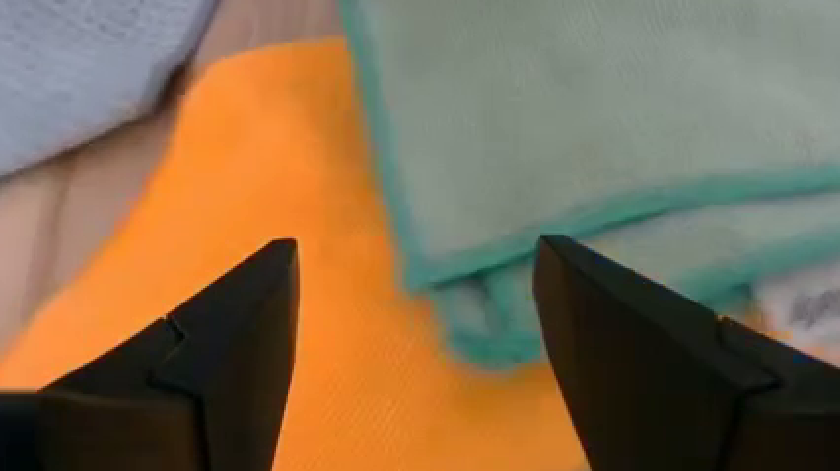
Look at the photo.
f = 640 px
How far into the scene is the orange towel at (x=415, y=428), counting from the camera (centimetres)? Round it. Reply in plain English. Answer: Approximately 17 cm.
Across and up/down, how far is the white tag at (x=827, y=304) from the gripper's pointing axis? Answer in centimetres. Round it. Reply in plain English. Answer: Move the gripper 11 cm to the right and 4 cm down.
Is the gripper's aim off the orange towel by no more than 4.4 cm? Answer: No.
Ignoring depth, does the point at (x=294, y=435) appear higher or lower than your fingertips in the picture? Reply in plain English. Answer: In the picture, the point at (x=294, y=435) appears lower than the fingertips.
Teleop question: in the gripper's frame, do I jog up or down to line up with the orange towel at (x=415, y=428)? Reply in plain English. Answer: Move down.
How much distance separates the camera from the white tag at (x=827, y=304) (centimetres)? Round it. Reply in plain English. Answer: Looks like 17 cm.
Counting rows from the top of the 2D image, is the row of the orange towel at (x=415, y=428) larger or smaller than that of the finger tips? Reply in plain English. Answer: The row number is larger for the orange towel at (x=415, y=428).
